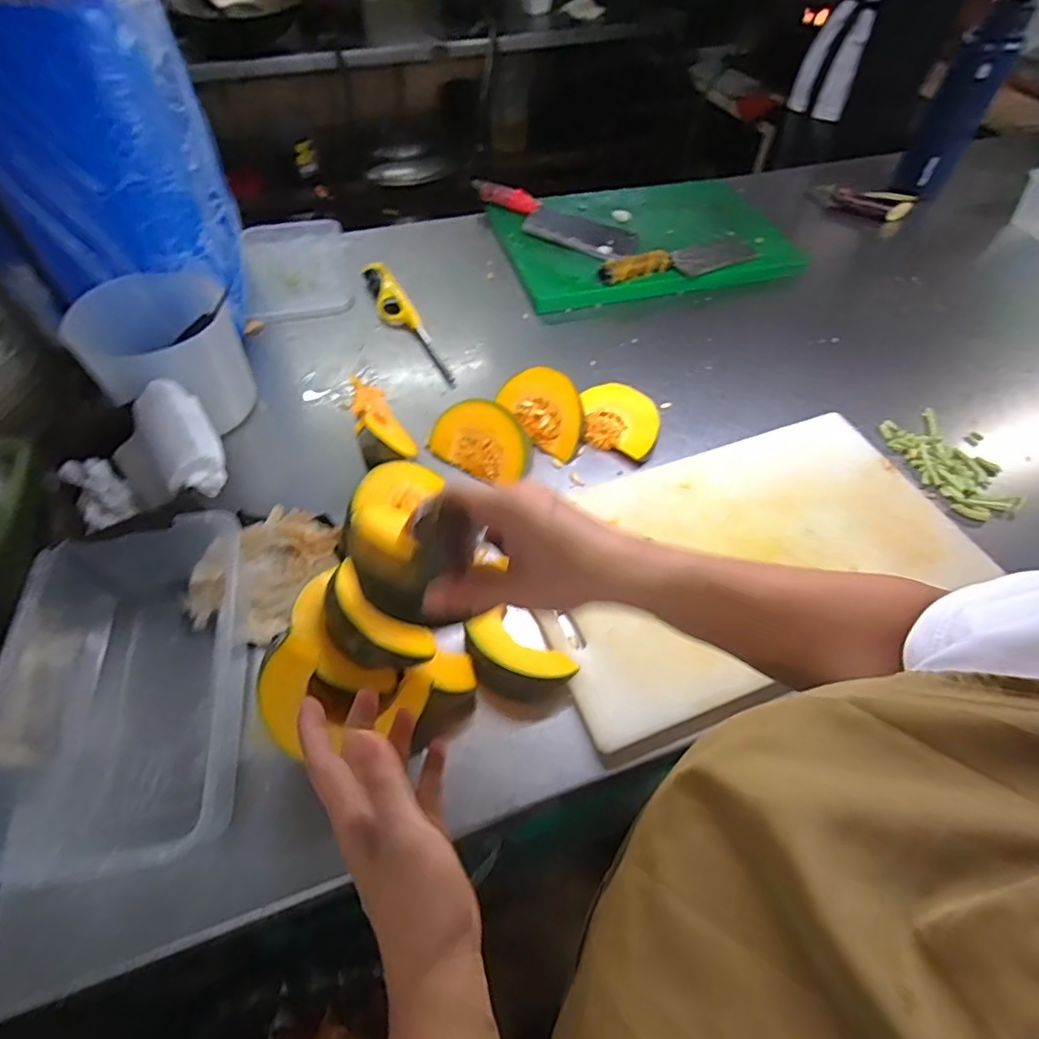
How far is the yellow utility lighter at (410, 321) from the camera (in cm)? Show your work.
Edges: (369, 263), (452, 388)
True span ≈ 20.7 cm
Apparent span = sqrt((452 - 369)^2 + (388 - 263)^2) = 150 px
Focal length ≈ 570 px
Distance from the camera = focal length * true span / apparent span = 570 * 20.7 / 150 = 78.7 cm
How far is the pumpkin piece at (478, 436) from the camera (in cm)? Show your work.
Edges: (427, 445), (528, 445)
True span ≈ 11.4 cm
Apparent span = 528 - 427 = 101 px
Distance from the camera = focal length * true span / apparent span = 570 * 11.4 / 101 = 64.3 cm
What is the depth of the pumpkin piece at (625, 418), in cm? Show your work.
Edges: (583, 423), (660, 423)
True span ≈ 8.9 cm
Apparent span = 660 - 583 = 77 px
Distance from the camera = focal length * true span / apparent span = 570 * 8.9 / 77 = 65.9 cm
